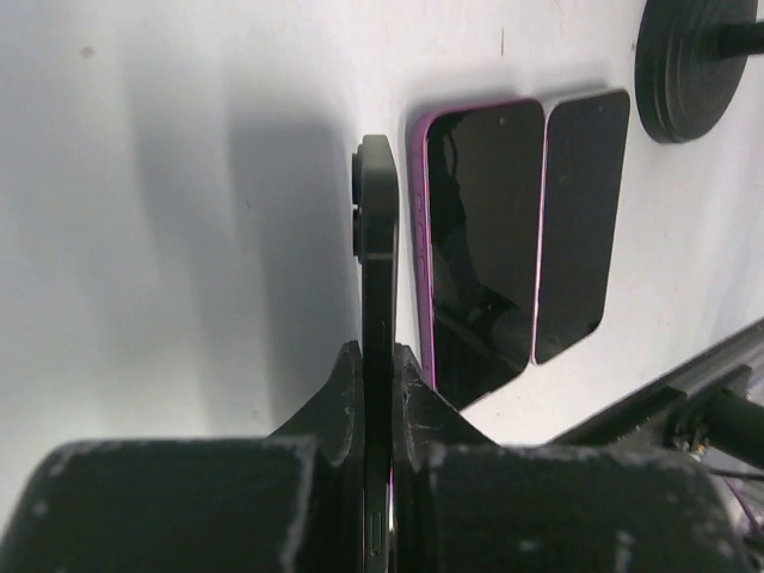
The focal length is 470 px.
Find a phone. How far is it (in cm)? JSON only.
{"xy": [475, 158], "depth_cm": 19.3}
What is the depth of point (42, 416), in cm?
13.1
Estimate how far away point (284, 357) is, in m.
0.17
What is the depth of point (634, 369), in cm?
37.5
